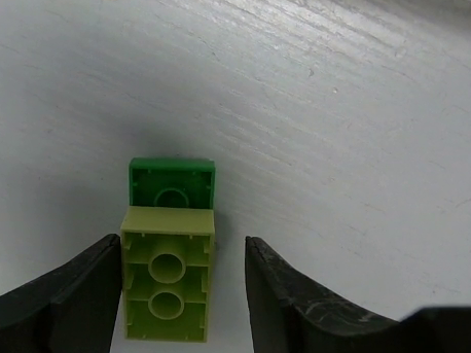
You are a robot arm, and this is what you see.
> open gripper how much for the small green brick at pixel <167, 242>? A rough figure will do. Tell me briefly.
Maybe 31 mm.
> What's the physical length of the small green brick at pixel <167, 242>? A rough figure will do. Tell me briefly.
I'd put the small green brick at pixel <167, 242> at 50 mm.
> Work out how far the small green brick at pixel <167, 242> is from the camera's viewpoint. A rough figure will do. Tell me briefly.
Roughly 138 mm.
